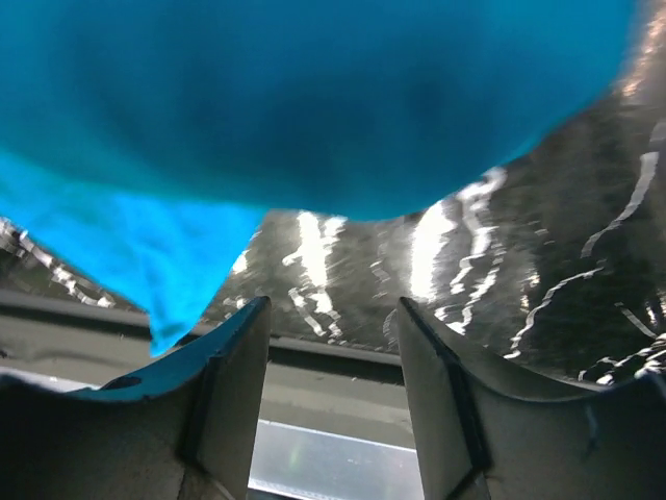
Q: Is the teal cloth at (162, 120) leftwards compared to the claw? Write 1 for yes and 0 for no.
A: 1
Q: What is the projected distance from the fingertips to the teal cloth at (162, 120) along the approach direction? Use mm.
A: 38 mm ahead.
